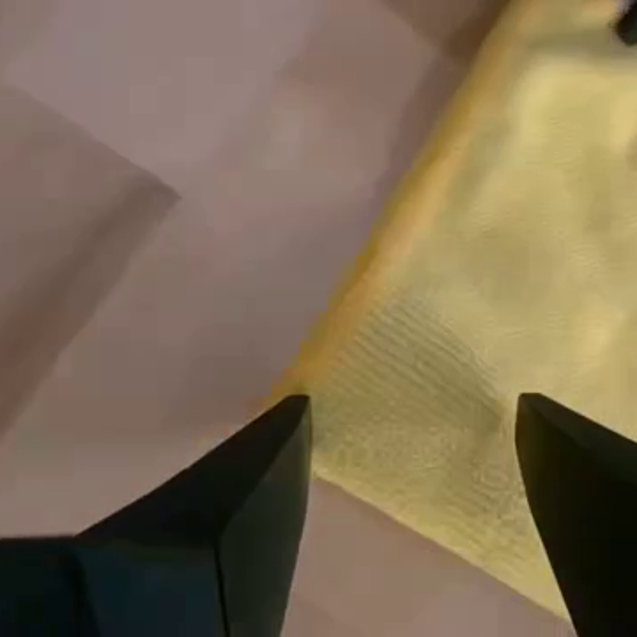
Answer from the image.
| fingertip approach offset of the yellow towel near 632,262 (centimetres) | 4.1 |
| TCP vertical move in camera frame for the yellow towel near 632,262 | up |
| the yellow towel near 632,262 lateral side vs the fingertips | right |
